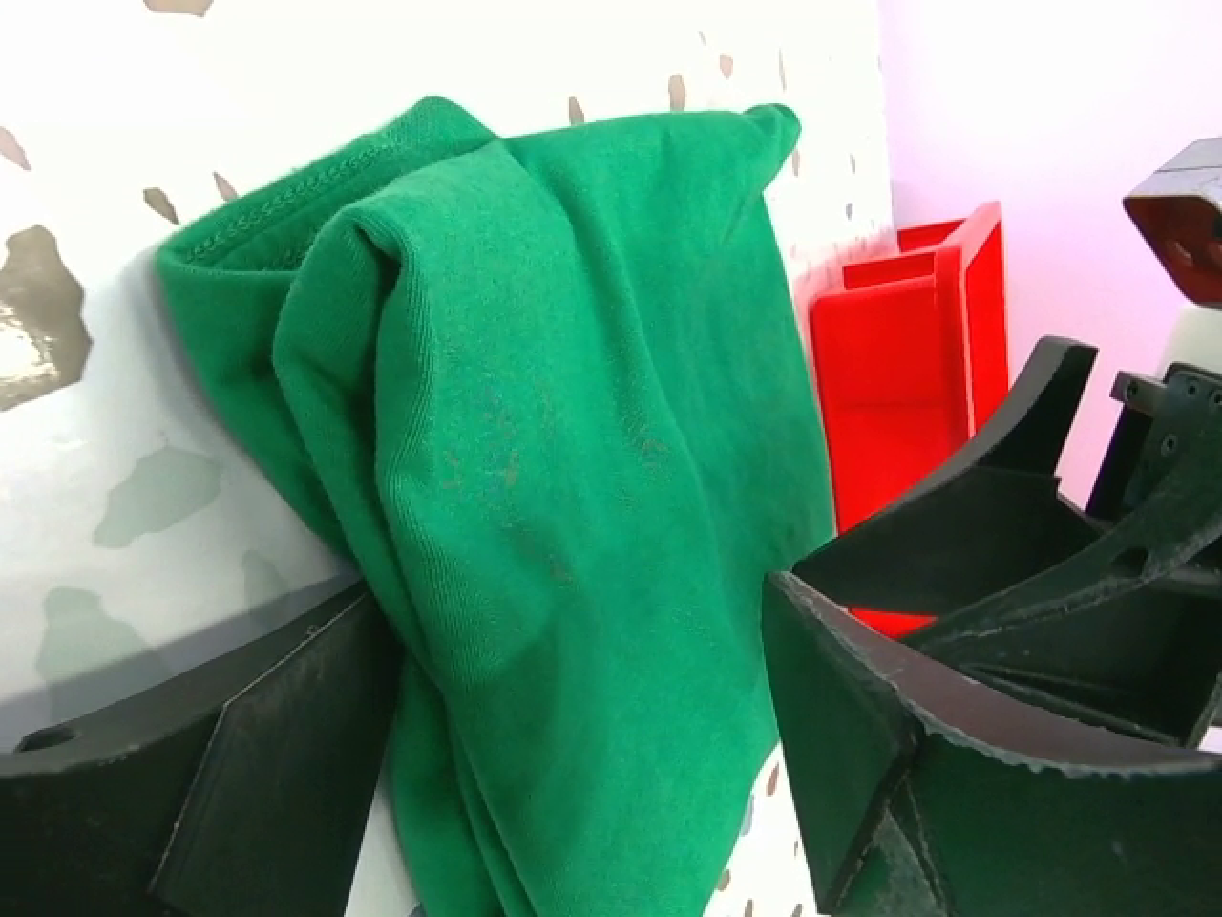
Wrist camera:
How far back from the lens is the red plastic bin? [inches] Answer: 14.8
